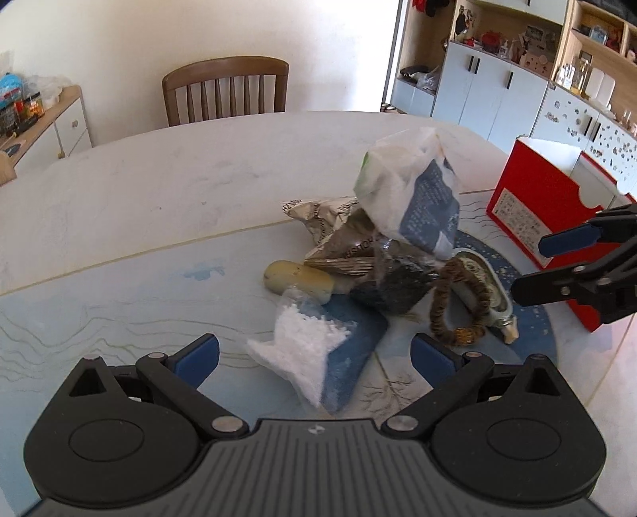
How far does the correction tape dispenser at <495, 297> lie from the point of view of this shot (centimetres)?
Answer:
approx. 22.2 cm
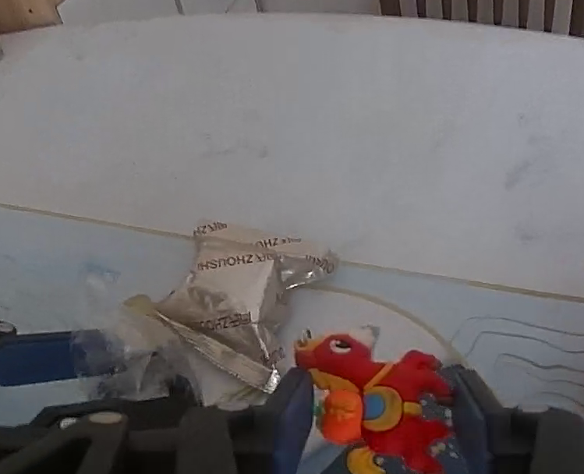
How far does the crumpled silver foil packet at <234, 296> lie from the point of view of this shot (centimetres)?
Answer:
approx. 30.1 cm
